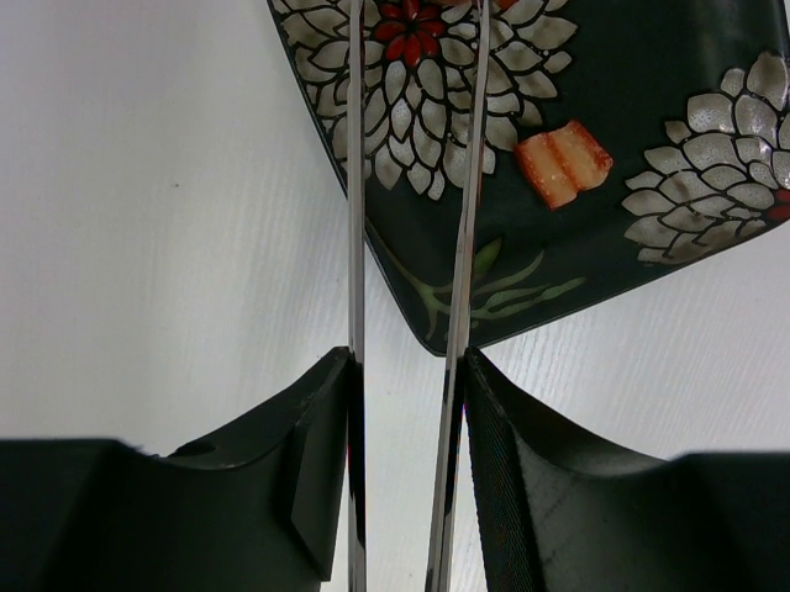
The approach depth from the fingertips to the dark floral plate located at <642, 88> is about 0.128 m.
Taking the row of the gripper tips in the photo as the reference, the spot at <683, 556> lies below it.
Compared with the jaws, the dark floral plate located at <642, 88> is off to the right.
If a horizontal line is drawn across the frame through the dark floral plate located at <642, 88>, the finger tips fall below it.
